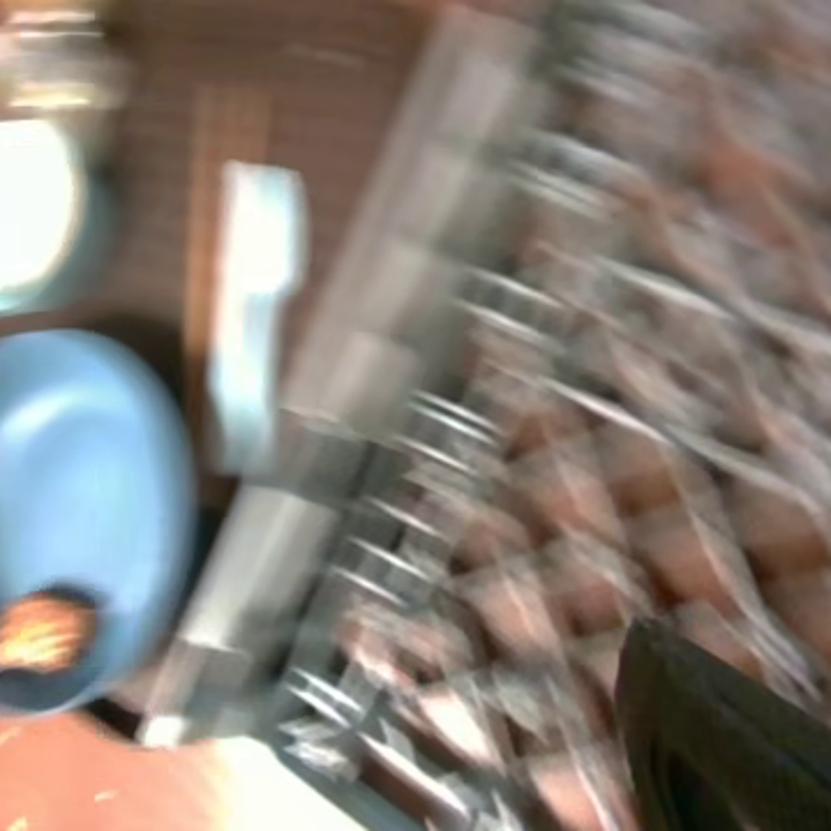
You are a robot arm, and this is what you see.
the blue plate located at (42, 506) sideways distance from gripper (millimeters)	161 to the left
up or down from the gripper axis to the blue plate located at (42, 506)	down
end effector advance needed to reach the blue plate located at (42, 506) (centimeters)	31
